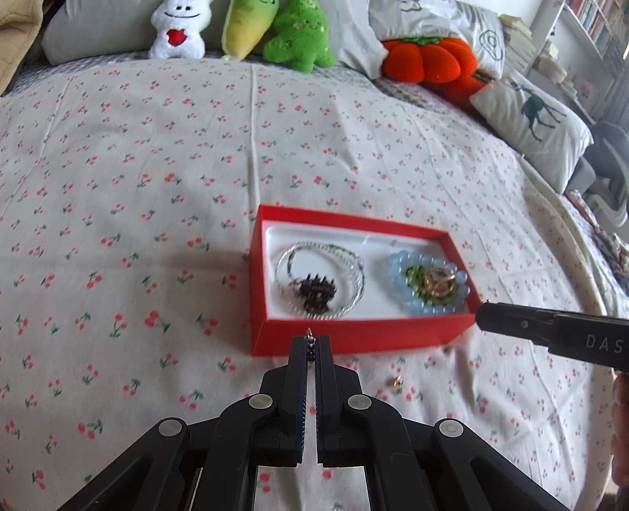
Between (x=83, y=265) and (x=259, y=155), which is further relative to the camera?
(x=259, y=155)

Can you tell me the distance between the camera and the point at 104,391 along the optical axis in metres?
0.14

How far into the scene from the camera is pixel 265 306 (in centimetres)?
15.6

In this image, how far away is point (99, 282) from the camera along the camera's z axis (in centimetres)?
17.5

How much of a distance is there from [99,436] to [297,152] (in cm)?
34.9

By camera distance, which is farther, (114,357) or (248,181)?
(248,181)

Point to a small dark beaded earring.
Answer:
(310, 347)

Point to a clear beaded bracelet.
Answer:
(320, 275)

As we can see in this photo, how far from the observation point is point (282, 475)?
145 millimetres

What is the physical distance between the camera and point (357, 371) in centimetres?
20.6

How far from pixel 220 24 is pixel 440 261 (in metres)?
0.61

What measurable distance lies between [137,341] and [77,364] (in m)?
0.05

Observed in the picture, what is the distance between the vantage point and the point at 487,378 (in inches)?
8.92

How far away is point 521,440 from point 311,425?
20.6cm

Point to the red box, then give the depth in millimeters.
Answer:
[354,337], 184 millimeters

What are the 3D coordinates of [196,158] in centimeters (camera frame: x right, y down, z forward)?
(-13.0, -11.6, 28.3)

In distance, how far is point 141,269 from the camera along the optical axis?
0.631ft

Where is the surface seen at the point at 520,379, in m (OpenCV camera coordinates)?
(0.222, 0.124, 0.236)

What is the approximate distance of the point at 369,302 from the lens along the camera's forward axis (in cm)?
20.7

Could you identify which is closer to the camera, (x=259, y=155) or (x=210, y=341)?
(x=210, y=341)
